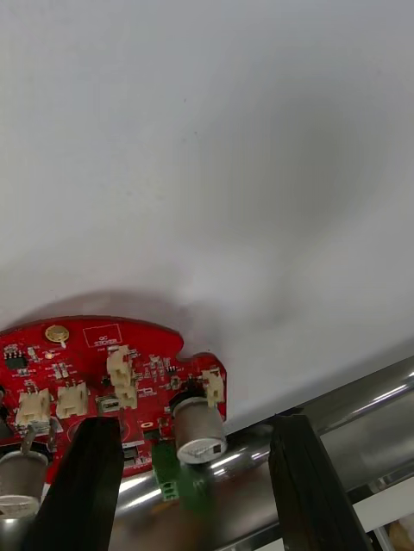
If you measured straight from the spot at pixel 43,107 to the spot at pixel 247,13 with a ruler, what would you get? -> 2.2 inches
Does the camera see the spot at pixel 207,383 from a shorter distance than the spot at pixel 247,13? Reply YES or NO. -> NO
how far is the spot at pixel 291,334 from the spot at pixel 311,77 in real life -> 3.4 inches
Tell me if the spot at pixel 291,334 is nearer to the camera than 2 inches. Reply YES or NO. -> NO
What's the depth to the spot at pixel 332,386? -> 5.7 inches
Please compute the straight-line distance between the spot at pixel 332,386 and the spot at pixel 329,188. -> 3.4 inches
Distance of the spot at pixel 329,188 from the lens? -> 4.2 inches
